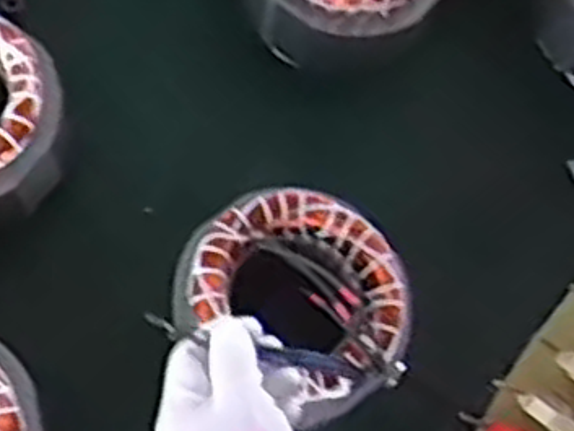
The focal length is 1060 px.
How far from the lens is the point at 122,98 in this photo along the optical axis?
0.899m

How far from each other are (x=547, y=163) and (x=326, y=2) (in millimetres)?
269

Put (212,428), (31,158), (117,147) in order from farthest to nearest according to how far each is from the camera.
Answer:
(117,147) → (31,158) → (212,428)

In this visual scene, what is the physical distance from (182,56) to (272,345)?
14.63 inches

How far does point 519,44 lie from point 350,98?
0.146 meters

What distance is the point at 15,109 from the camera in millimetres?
687

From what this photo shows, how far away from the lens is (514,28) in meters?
0.892

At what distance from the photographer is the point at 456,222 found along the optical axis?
3.184 ft

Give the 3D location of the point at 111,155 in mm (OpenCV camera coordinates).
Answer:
(-151, -51, 899)

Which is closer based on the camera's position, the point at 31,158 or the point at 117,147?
the point at 31,158

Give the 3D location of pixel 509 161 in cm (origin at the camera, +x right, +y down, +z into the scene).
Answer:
(18.7, -4.7, 93.7)

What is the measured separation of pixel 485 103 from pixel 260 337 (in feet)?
1.275

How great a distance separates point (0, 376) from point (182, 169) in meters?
0.317

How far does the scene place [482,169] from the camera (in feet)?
3.102

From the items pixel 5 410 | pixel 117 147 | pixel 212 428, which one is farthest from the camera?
pixel 117 147

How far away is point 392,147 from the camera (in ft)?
3.130

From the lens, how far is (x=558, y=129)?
0.912m

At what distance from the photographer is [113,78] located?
35.14 inches

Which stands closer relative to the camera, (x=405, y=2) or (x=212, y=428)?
(x=212, y=428)

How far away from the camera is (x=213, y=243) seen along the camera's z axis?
681 millimetres

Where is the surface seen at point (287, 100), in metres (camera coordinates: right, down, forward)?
(0.000, -0.103, 0.945)

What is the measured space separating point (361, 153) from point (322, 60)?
9.6 centimetres

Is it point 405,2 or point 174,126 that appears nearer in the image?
point 405,2
